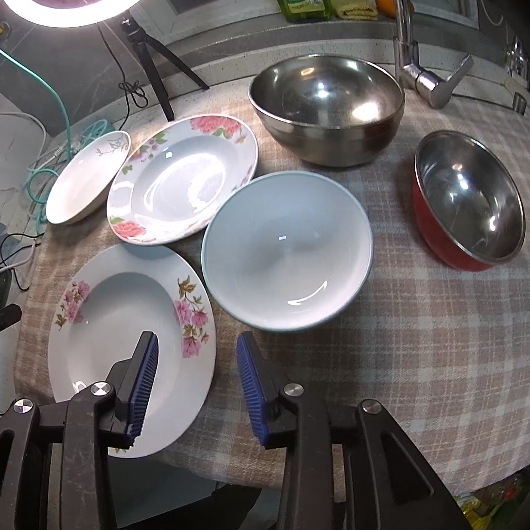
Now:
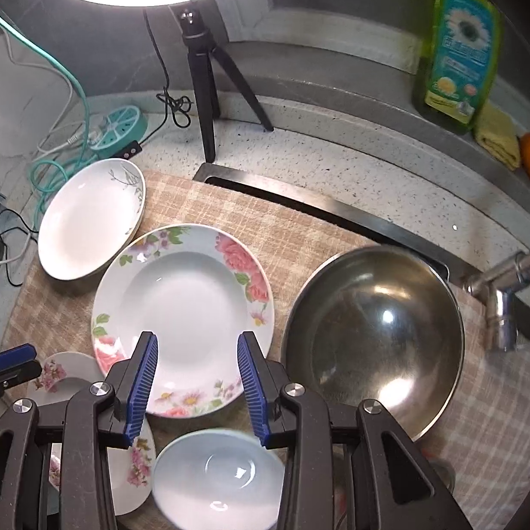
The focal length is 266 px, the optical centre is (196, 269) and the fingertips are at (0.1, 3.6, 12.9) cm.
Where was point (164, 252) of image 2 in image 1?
[156, 153]
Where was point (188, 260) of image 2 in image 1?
[176, 149]
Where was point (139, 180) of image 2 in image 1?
[123, 137]
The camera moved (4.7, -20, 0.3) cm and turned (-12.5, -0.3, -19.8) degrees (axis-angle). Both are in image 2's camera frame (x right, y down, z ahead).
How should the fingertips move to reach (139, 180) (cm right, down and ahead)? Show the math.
Same point in image 1: (123, 137)
Lens distortion: too large to triangulate
Depth ≈ 31.7 cm
Right of the camera ≈ -7.2 cm
Down from the camera ≈ -11.3 cm
Offset = (right, down, depth) - fingertips = (-7.2, -11.3, 31.7) - (0.1, 3.6, 12.9) = (-7.3, -14.9, 18.8) cm
Between the fingers? no
